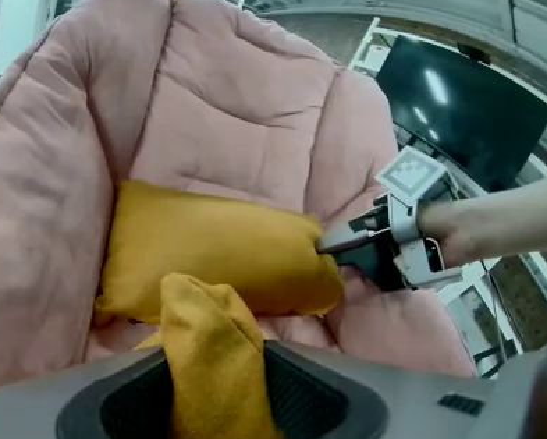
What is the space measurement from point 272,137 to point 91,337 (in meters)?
0.447

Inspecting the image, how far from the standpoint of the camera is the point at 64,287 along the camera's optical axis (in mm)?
109

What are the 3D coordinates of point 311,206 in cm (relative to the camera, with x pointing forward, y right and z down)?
(45.2, 7.9, -2.7)

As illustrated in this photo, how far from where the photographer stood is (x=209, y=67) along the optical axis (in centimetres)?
32.0

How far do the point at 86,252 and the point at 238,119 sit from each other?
36.1cm

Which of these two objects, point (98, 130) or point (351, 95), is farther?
point (351, 95)

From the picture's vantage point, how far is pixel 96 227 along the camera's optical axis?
0.163 metres

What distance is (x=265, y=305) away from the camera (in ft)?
0.835

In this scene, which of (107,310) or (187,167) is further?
(187,167)

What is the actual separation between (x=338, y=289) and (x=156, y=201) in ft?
0.918

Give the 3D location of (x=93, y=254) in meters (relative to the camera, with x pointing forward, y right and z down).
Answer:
(0.155, -0.173, 0.031)

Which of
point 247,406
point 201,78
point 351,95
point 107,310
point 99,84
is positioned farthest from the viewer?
point 351,95

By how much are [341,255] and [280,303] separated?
0.111 meters

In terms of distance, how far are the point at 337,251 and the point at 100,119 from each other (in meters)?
0.361

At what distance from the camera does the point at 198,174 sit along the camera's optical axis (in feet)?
1.169

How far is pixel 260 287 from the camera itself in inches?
9.35

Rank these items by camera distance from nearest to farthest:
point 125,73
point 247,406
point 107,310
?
point 247,406, point 107,310, point 125,73

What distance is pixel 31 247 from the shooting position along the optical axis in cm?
8.2

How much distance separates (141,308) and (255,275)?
5.10 inches

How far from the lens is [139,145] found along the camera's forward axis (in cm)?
28.4

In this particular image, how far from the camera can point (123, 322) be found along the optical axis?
169 mm

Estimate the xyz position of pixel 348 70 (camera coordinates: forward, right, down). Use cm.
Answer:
(47.7, 19.9, -36.8)

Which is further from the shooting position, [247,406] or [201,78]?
[201,78]
